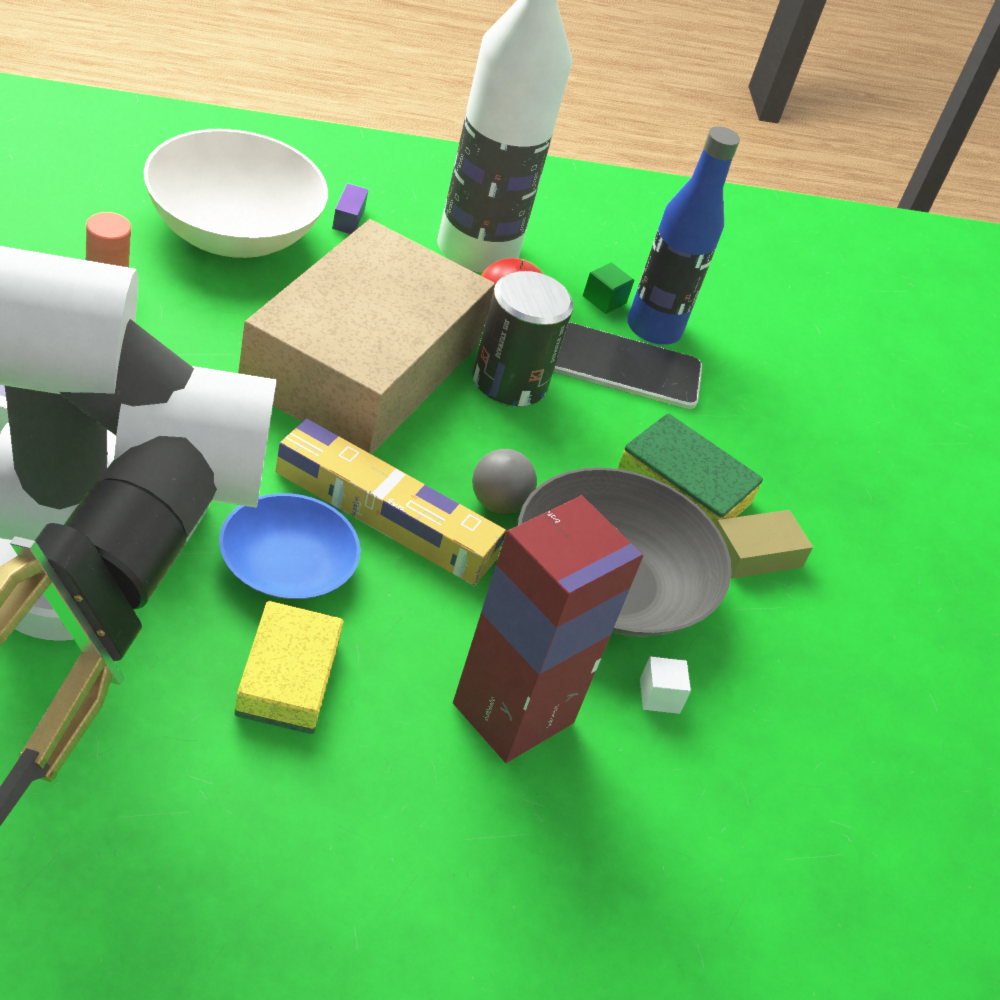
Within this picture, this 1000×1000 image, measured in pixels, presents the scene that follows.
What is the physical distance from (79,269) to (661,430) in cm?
64.7

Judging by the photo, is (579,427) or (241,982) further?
(579,427)

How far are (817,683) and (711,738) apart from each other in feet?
0.404

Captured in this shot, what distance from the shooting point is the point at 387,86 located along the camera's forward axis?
121.32 inches

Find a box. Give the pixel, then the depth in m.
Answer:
[390, 501], 1.294 m

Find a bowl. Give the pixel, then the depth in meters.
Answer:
[290, 546], 1.280 meters

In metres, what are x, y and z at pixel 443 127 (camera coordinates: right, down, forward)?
(-0.110, -0.726, 3.021)

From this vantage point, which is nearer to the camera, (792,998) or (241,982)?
(241,982)

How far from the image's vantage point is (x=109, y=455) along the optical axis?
1.105 m

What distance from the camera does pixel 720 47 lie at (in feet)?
11.461

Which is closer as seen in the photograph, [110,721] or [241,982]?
[241,982]

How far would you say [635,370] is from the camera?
153.0cm

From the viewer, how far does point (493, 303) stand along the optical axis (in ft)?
4.628

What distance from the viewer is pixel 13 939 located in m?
1.001

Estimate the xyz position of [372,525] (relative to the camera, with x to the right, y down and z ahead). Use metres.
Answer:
(-0.108, 0.022, 1.317)

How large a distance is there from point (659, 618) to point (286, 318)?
41.9cm

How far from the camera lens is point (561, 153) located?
9.994 feet

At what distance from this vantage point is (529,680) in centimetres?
111.3

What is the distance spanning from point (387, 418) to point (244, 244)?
0.804 feet
